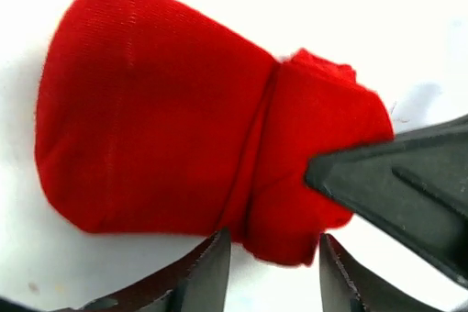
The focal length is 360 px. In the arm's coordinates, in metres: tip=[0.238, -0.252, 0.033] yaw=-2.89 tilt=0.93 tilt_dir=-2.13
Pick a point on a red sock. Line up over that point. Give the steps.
Red sock: at (176, 129)
Where the gripper would land: (262, 234)
Error right in the picture: about -0.031 m
Error up in the picture: about 0.046 m
Picture right, in the arm's axes = (cos(yaw), sin(yaw)) = (cos(-2.89), sin(-2.89)) = (-0.969, -0.249)
Picture up, in the arm's axes = (-sin(yaw), cos(yaw)) = (0.249, -0.969)
Move = error right * picture right + error up * picture up = -0.031 * (-0.969, -0.249) + 0.046 * (0.249, -0.969) = (0.041, -0.037) m
Target = tip + move = (0.238, -0.252) + (0.041, -0.037) = (0.279, -0.289) m
Length of the move = sqrt(0.041^2 + (-0.037)^2) = 0.055 m
Lined up already (within 0.02 m)? 0.055 >= 0.02, so no
